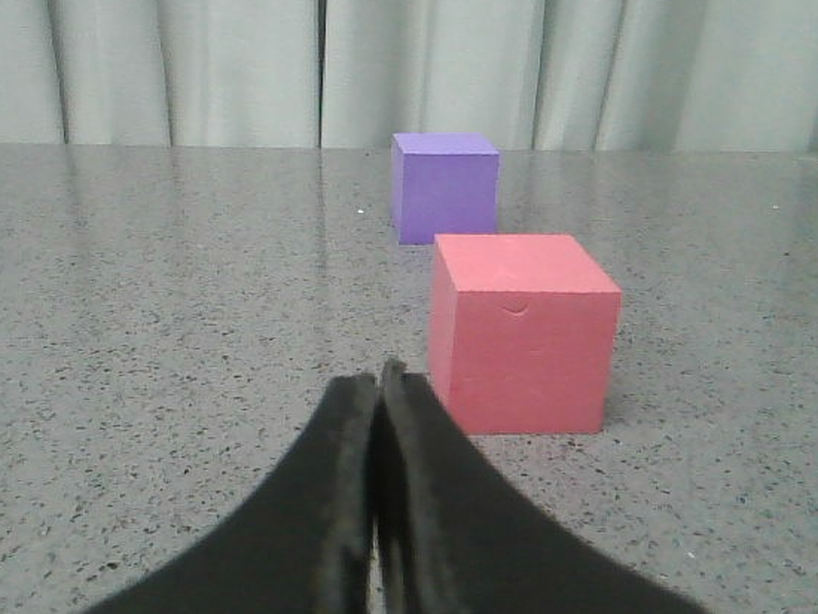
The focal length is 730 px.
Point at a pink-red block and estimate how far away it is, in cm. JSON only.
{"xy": [525, 308], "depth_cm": 26.0}
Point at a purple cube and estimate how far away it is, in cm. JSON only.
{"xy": [445, 174], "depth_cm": 45.6}
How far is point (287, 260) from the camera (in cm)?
43.8
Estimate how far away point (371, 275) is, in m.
0.42
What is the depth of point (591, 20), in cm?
68.3
